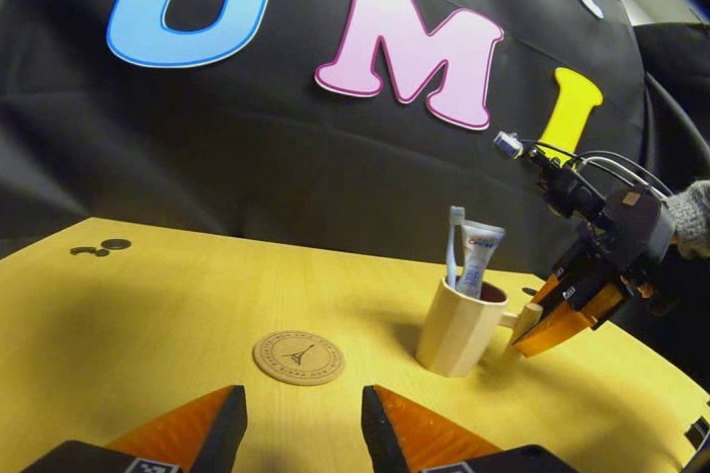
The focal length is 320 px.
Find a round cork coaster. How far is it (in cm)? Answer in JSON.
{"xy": [299, 358], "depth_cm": 30.3}
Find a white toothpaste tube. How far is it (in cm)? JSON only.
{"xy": [477, 255], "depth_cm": 31.5}
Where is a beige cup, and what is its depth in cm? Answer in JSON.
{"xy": [459, 328], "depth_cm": 29.1}
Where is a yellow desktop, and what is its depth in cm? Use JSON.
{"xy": [89, 331], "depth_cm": 26.3}
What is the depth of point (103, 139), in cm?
48.3
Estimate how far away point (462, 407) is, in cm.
25.1
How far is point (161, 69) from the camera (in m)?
0.423
